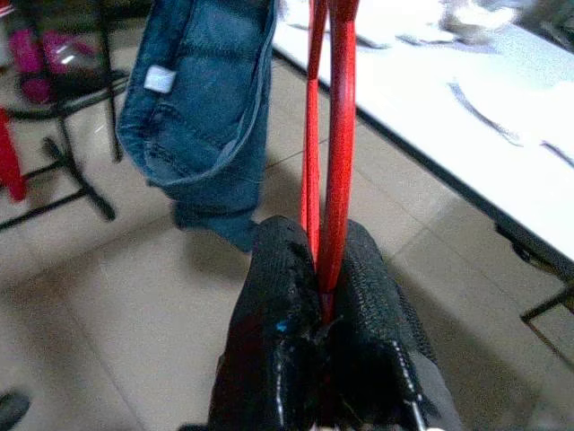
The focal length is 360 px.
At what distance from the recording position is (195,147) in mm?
381

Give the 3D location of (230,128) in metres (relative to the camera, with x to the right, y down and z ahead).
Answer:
(-0.060, -0.089, 0.373)

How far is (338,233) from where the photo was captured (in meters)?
0.065

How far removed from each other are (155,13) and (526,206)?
0.411 meters

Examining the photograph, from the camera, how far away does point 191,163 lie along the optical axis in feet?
1.271

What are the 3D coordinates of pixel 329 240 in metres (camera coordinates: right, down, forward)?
(0.007, 0.005, 0.065)

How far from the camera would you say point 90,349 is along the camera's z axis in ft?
2.735

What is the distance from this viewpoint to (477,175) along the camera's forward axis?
39.6cm

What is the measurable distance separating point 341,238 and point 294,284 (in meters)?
0.012

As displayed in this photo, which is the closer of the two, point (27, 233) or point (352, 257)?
point (352, 257)

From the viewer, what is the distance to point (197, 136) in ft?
1.234

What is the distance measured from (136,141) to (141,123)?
19 mm

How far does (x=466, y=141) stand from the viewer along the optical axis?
0.441 meters

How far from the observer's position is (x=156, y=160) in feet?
1.251

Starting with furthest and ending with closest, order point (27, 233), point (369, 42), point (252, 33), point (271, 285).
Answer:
point (27, 233)
point (369, 42)
point (252, 33)
point (271, 285)

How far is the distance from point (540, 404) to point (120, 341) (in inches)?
44.98

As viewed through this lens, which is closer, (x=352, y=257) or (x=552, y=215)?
(x=352, y=257)

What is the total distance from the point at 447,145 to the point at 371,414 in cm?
41.9

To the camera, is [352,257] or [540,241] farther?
[540,241]

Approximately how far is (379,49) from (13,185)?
0.957 meters

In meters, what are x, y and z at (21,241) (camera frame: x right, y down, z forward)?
(-0.692, 0.068, 0.936)

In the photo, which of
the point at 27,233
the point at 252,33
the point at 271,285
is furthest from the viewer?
the point at 27,233

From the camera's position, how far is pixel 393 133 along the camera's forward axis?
0.411 meters
